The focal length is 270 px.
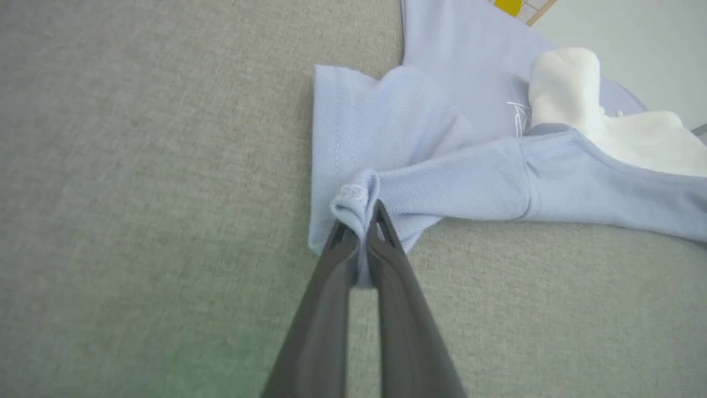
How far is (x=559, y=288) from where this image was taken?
0.518 ft

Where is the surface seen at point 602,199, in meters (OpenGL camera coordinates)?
(0.175, -0.007, -0.181)

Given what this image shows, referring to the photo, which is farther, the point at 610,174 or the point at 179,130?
the point at 610,174

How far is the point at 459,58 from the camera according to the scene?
0.201m

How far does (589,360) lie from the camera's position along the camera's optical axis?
151mm

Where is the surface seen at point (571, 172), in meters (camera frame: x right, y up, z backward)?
(0.144, 0.011, -0.172)

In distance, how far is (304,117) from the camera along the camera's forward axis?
5.38 inches

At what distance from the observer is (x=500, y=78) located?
207 mm

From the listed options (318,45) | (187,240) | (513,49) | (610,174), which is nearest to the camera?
(187,240)

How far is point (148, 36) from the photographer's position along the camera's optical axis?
0.410 feet

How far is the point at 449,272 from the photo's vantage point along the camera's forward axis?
0.446ft

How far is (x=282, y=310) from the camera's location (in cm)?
10.6

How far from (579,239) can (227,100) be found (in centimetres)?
23.3

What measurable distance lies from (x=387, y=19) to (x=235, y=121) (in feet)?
0.457

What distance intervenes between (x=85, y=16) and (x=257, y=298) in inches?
6.07

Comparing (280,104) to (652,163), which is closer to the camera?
(280,104)

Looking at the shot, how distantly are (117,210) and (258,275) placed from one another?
0.058 m

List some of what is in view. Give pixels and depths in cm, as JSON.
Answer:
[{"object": "collar", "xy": [607, 127], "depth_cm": 19.6}]
